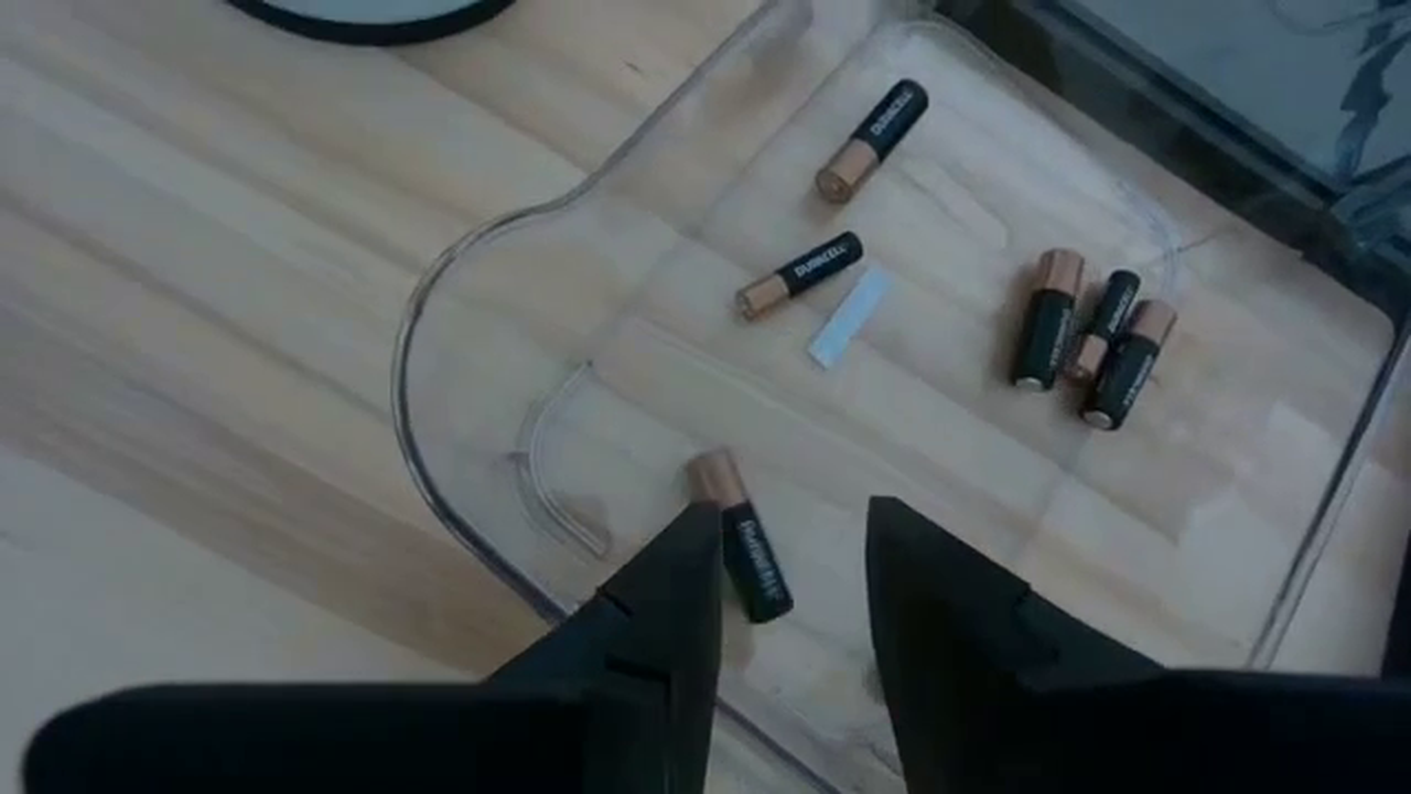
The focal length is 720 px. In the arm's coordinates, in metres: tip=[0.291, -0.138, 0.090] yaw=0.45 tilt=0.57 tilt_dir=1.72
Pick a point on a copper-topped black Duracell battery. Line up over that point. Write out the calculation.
Copper-topped black Duracell battery: pixel (752, 561)
Where the gripper would land: (679, 526)
Offset right in the picture: about 0.021 m
Offset up in the picture: about -0.010 m
Picture right, in the arm's axes = (cos(yaw), sin(yaw)) = (cos(0.45), sin(0.45)) = (0.900, 0.435)
Picture up, in the arm's axes = (-sin(yaw), cos(yaw)) = (-0.435, 0.900)
Move = offset right * picture right + offset up * picture up = 0.021 * (0.900, 0.435) + (-0.010) * (-0.435, 0.900) = (0.023, 0.000) m
Target = tip + move = (0.291, -0.138) + (0.023, 0.000) = (0.314, -0.138) m
Distance to move = sqrt(0.023^2 + 0.000^2) = 0.023 m
Lined up before the move (within 0.02 m)? 0.023 >= 0.02, so no
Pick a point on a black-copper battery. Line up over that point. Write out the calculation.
Black-copper battery: pixel (1046, 331)
Where the gripper would land: (679, 526)
Offset right in the picture: about 0.122 m
Offset up in the picture: about 0.064 m
Picture right, in the arm's axes = (cos(yaw), sin(yaw)) = (cos(0.45), sin(0.45)) = (0.900, 0.435)
Picture up, in the arm's axes = (-sin(yaw), cos(yaw)) = (-0.435, 0.900)
Move = offset right * picture right + offset up * picture up = 0.122 * (0.900, 0.435) + 0.064 * (-0.435, 0.900) = (0.082, 0.111) m
Target = tip + move = (0.291, -0.138) + (0.082, 0.111) = (0.373, -0.027) m
Distance to move = sqrt(0.082^2 + 0.111^2) = 0.138 m
Lined up before the move (within 0.02 m)? 0.138 >= 0.02, so no
